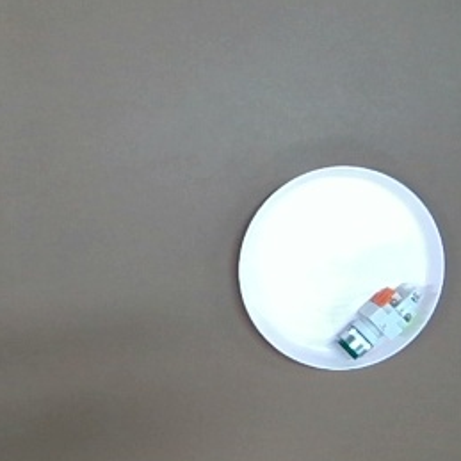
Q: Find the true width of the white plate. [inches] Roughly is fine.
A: roughly 7 in
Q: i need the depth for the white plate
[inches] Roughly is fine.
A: roughly 25 in
